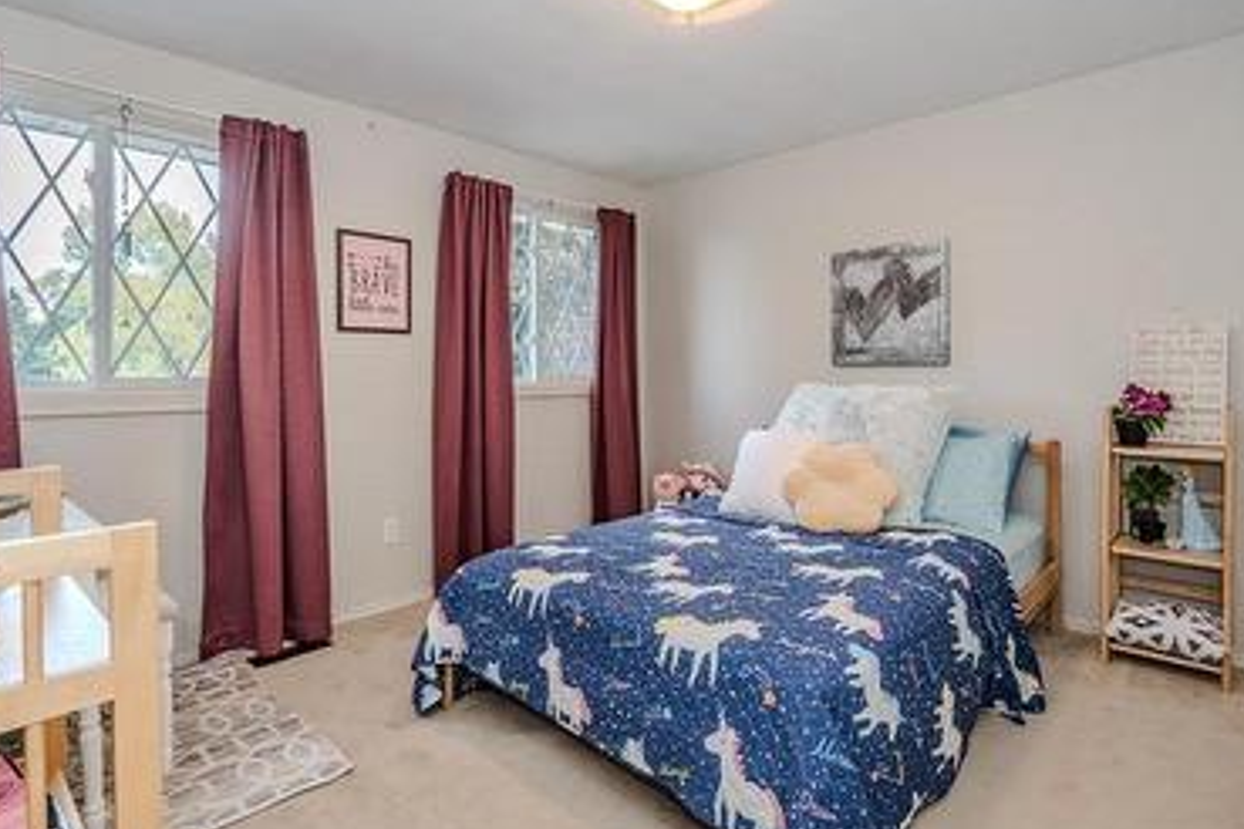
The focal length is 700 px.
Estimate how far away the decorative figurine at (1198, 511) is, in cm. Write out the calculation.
Edges: (1192, 475), (1192, 551)
True size ≈ 26.9 cm
Apparent size = 551 - 475 = 76 px
Distance from the camera = focal length * true size / apparent size = 700 * 26.9 / 76 = 247.8 cm
